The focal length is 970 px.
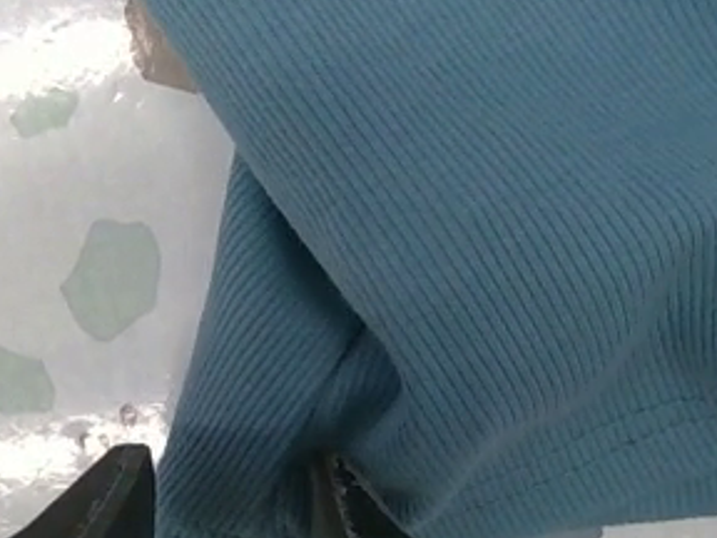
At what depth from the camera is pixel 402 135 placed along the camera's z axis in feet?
0.43

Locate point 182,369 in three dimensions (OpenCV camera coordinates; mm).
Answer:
(-30, 17, 162)

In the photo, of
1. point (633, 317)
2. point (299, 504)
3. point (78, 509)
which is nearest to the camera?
point (78, 509)

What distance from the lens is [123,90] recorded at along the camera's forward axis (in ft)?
0.51

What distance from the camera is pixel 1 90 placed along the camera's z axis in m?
0.15

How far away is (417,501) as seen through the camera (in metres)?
0.14

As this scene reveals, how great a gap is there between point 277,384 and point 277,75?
1.70 inches

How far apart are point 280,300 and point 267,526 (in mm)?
39

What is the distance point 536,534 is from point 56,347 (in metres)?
0.09

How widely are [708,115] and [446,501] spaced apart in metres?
0.07

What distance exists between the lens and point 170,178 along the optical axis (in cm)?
15.7

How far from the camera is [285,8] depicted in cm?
13.3

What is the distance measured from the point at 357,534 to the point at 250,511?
0.159 feet

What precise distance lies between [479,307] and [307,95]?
0.119 feet

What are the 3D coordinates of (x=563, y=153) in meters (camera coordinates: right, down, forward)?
(0.027, -0.015, 0.131)

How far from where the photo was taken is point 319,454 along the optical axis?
0.455ft

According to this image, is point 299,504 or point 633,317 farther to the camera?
point 299,504

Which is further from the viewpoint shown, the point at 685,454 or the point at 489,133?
the point at 685,454

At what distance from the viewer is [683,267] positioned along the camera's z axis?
13.1cm

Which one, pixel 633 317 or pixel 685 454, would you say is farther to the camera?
pixel 685 454

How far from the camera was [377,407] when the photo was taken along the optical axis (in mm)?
141

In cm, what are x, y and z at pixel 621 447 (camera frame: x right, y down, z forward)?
(4.0, 2.7, 15.1)

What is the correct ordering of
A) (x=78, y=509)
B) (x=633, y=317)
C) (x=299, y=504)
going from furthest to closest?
(x=299, y=504) > (x=633, y=317) > (x=78, y=509)
